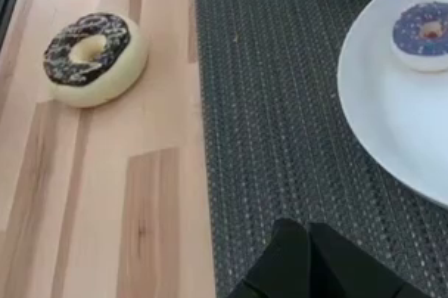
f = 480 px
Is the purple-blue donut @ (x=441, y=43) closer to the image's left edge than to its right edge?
No.
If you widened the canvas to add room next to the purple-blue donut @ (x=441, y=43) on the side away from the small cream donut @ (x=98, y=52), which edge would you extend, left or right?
Right.
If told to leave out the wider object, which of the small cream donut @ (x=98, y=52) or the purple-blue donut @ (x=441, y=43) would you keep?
The purple-blue donut.
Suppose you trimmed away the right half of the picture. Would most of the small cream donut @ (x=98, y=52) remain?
Yes.
